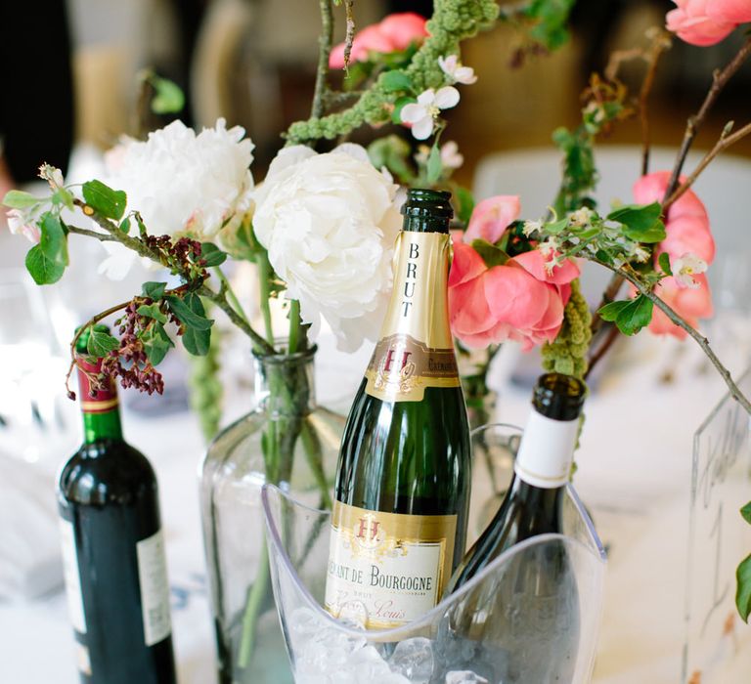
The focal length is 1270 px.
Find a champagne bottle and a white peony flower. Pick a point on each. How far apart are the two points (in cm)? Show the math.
Champagne bottle: at (404, 445), depth ≈ 87.8 cm
White peony flower: at (330, 237), depth ≈ 80.2 cm
Gap in the image plane ≈ 14.6 cm
Depth gap = 87.8 - 80.2 = 7.6 cm
Straight-line distance = √(gap in the image plane² + depth gap²) = √(14.6² + 7.6²) = 16.5 cm
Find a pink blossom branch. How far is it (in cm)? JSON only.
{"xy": [683, 326], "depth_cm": 78.7}
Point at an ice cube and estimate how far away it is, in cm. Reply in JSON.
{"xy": [414, 660], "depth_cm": 79.8}
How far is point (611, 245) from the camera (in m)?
0.795
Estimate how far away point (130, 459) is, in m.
0.934
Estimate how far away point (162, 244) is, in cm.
79.0
